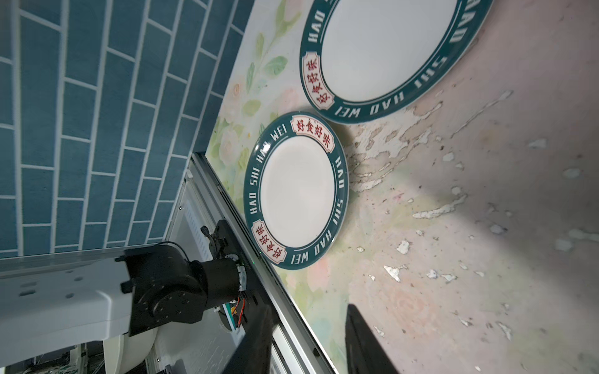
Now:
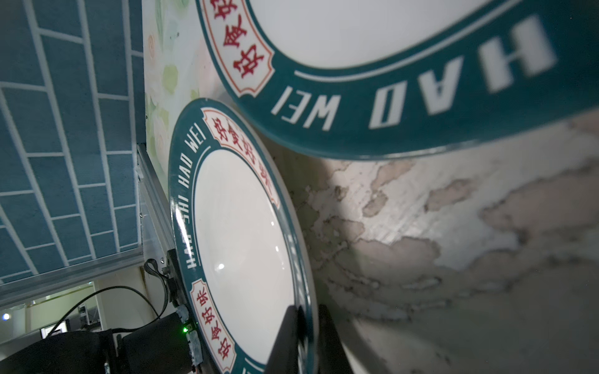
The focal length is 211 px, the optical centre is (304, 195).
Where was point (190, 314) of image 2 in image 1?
[240, 255]
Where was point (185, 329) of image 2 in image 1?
[237, 264]
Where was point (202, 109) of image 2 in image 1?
[293, 116]
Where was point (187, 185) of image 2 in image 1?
[261, 161]
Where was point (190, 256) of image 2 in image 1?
[253, 206]
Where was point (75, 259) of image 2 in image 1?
[112, 242]
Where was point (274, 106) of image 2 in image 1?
[335, 112]
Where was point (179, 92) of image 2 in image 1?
[259, 114]
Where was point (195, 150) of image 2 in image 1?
[275, 139]
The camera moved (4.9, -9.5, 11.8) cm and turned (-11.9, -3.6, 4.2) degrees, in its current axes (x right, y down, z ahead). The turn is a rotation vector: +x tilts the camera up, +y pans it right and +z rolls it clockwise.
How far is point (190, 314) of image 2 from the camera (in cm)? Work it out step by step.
Same point in image 1: (240, 255)
Lens distortion: small, but non-square pixels can throw off triangulation
Depth ≈ 23.7 cm
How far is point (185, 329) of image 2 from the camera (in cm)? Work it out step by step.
Same point in image 1: (237, 264)
Lens distortion: small, but non-square pixels can throw off triangulation
Depth ≈ 22.8 cm
